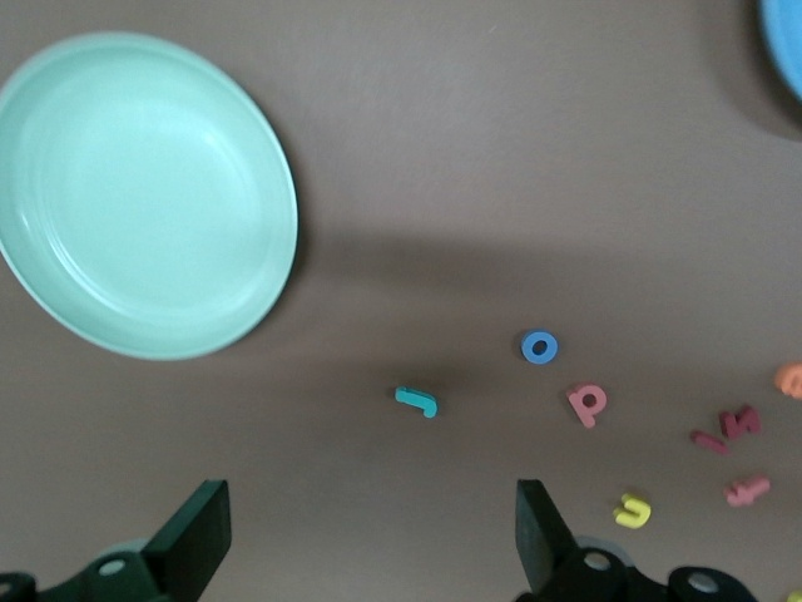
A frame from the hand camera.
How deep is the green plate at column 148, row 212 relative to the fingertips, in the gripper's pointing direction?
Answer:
roughly 16.7 centimeters
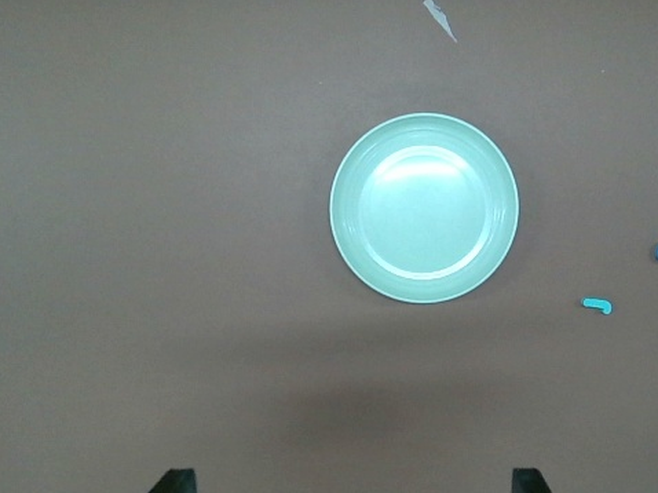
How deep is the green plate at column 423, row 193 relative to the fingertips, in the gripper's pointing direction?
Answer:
roughly 42.1 centimeters
